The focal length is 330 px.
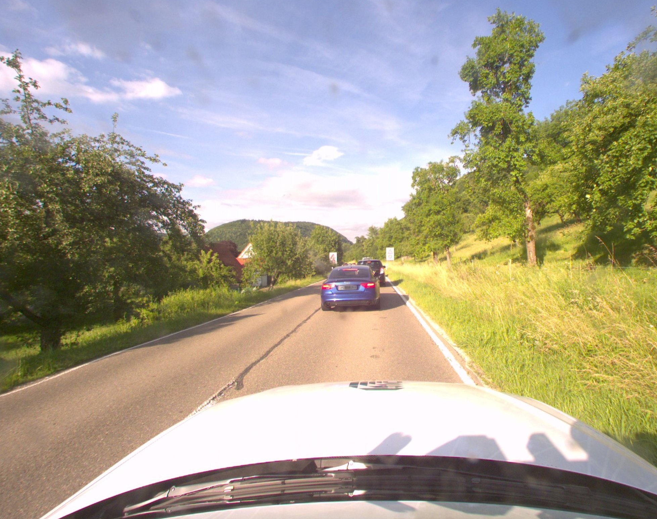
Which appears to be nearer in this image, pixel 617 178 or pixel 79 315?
pixel 617 178

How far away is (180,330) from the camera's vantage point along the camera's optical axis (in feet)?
29.2

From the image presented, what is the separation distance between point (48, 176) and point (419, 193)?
24.5 metres

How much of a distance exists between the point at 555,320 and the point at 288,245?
1053 inches

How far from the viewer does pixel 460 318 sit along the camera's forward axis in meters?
7.12

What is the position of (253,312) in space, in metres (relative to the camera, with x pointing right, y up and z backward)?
(-2.40, -1.75, -11.36)

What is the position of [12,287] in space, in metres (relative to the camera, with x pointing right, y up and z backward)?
(-8.20, -0.72, -9.84)

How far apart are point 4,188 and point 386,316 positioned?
10.0 meters

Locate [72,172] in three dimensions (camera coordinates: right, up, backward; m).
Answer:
(-6.90, 2.35, -9.98)

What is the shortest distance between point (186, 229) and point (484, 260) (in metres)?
22.0

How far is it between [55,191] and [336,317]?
7.80 metres

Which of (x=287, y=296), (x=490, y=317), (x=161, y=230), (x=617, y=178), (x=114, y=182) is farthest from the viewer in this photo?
(x=287, y=296)

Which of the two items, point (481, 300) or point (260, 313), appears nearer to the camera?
point (481, 300)

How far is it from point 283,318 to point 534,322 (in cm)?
637

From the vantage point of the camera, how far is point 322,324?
7979 millimetres

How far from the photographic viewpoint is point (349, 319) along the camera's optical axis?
8.61 m

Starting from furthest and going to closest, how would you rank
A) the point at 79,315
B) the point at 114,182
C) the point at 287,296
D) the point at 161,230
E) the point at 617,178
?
1. the point at 287,296
2. the point at 161,230
3. the point at 114,182
4. the point at 79,315
5. the point at 617,178

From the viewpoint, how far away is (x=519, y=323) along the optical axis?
204 inches

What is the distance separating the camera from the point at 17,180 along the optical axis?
29.8 ft

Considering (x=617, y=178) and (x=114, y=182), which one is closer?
(x=617, y=178)

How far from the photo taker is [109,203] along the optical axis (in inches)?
446

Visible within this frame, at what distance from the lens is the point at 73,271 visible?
33.2 feet

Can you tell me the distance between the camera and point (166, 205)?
1175cm
